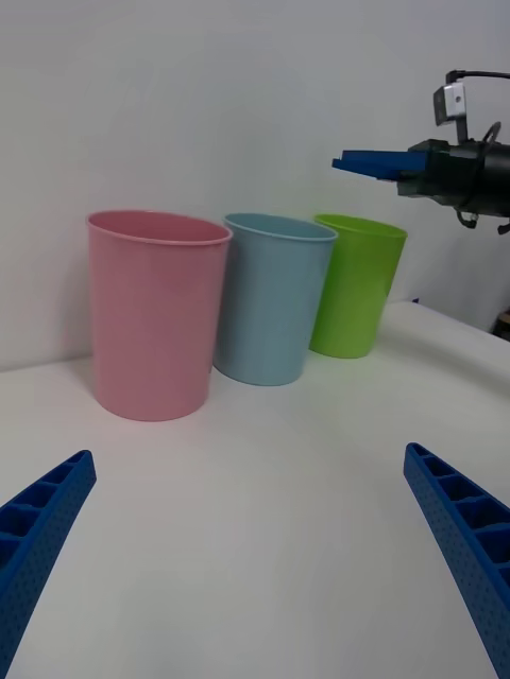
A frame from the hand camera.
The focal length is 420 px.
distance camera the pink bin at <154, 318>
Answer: about 0.414 m
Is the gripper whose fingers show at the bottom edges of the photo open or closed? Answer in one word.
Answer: Open
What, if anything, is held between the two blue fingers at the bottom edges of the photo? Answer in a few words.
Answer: Nothing
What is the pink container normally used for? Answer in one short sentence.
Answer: It is normally used for holding rubbish.
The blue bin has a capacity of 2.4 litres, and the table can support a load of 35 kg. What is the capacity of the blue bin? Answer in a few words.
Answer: 2.4 litres
